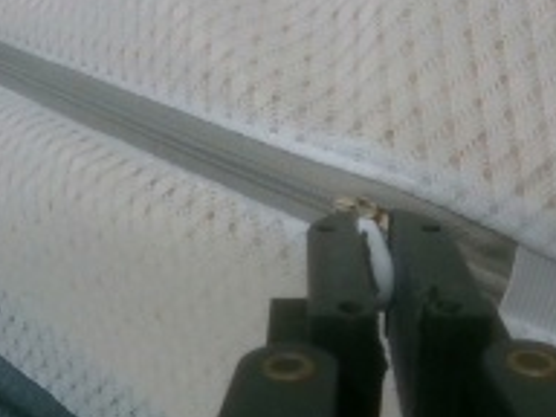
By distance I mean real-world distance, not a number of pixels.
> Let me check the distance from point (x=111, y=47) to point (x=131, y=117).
Approx. 3.2 centimetres
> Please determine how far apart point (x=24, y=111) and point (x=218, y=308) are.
Approx. 11.9 centimetres
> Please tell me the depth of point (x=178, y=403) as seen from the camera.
Approx. 18.2 centimetres
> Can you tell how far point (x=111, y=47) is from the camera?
Approx. 23.4 centimetres
